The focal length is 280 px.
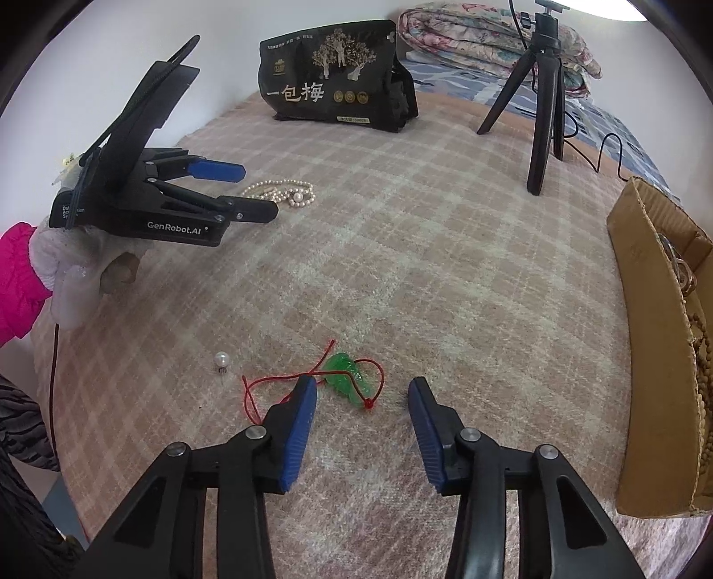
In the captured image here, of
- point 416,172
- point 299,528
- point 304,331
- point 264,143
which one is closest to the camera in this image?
point 299,528

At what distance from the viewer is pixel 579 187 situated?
20.7 centimetres

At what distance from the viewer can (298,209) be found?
0.204 metres

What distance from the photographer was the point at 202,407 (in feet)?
0.422

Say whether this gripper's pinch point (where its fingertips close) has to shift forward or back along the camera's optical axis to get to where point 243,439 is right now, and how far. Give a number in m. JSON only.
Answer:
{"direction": "back", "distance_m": 0.062}

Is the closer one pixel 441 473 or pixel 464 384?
pixel 441 473

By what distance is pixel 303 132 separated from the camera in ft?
0.969

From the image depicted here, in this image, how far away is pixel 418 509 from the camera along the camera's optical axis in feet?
0.314

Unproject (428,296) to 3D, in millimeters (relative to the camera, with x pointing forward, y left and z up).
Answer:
(151, -39, 7)

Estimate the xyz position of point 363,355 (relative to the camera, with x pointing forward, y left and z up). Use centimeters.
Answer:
(13.7, -0.3, -2.3)

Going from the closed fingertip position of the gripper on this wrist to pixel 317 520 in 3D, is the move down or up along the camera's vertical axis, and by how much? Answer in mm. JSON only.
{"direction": "down", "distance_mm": 59}

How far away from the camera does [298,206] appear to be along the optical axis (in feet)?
0.677

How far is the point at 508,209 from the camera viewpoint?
0.187 metres

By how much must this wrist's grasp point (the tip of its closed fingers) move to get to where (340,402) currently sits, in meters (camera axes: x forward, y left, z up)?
(-0.003, 0.010, -0.008)

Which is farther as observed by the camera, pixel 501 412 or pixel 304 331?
pixel 304 331

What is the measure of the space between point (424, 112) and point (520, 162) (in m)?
0.165

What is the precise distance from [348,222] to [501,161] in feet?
0.621

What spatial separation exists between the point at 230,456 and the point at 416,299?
121mm

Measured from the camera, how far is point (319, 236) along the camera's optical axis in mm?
185

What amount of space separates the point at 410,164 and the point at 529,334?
184 mm

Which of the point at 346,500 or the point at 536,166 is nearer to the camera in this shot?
the point at 346,500

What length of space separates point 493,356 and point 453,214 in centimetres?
11.1

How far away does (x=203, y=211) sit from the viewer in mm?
136

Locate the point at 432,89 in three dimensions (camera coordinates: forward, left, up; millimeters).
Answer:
(418, -154, 458)

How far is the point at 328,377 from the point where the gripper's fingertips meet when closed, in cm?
1.7

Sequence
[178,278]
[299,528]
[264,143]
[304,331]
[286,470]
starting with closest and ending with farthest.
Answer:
[286,470]
[299,528]
[304,331]
[178,278]
[264,143]
